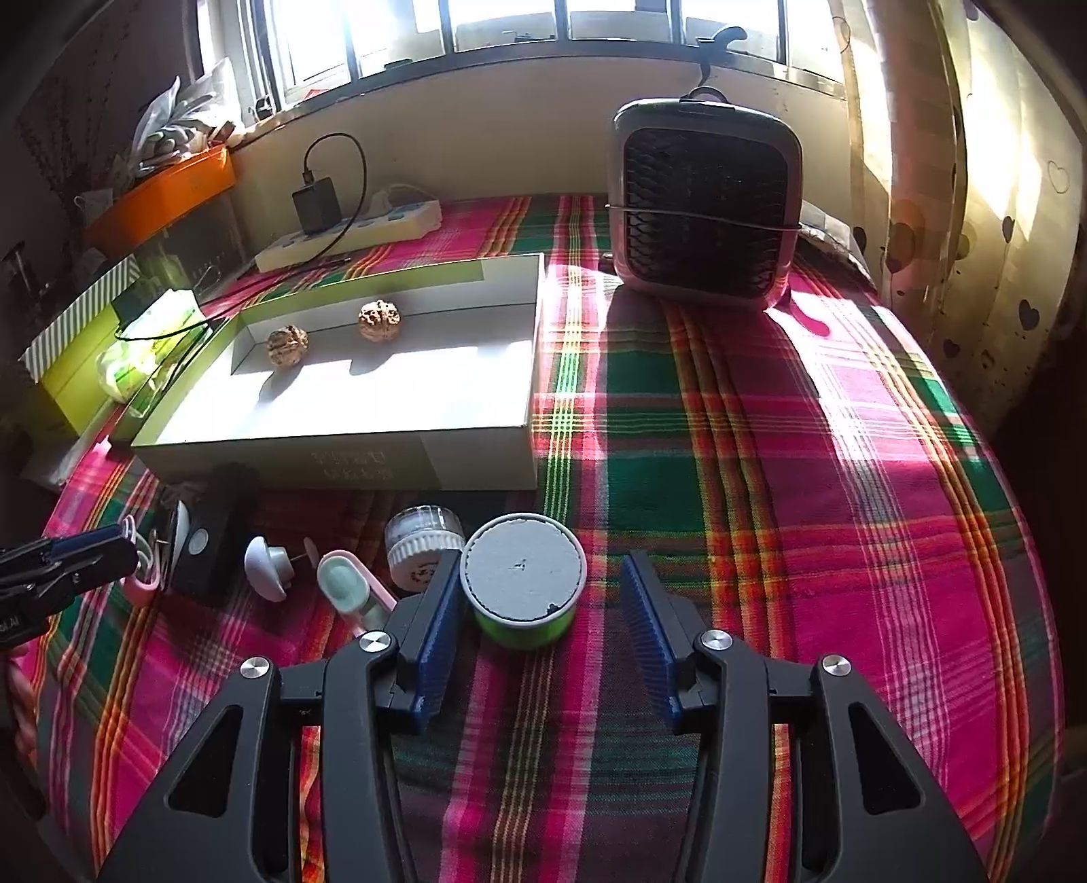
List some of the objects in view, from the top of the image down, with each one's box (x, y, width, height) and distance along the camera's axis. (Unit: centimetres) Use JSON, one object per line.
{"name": "black portable heater", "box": [609, 96, 193, 213], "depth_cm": 18.6}
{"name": "black power adapter", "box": [292, 168, 50, 67], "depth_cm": 38.4}
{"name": "white power strip", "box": [255, 200, 187, 72], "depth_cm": 37.6}
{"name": "white and green cardboard box", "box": [132, 254, 414, 236], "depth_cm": 20.0}
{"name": "brown walnut", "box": [357, 300, 44, 42], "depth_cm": 22.6}
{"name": "brown walnut", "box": [266, 325, 42, 43], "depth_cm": 22.4}
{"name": "clear jar with white lid", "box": [385, 505, 80, 87], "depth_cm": 12.3}
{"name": "green jar with gray lid", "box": [460, 513, 127, 137], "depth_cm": 10.6}
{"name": "white plastic hook", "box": [244, 536, 51, 66], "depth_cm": 12.4}

